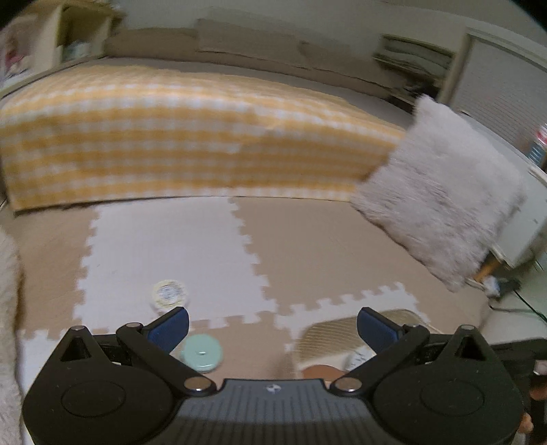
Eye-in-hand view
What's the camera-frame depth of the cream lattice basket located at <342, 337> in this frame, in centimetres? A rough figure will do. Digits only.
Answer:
30
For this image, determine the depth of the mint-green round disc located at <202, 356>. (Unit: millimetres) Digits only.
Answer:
271
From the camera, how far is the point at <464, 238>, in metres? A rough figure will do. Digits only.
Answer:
0.45
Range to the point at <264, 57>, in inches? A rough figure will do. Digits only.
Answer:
46
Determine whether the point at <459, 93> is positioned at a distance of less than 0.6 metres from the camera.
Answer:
Nope
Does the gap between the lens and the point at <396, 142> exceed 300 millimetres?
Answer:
Yep
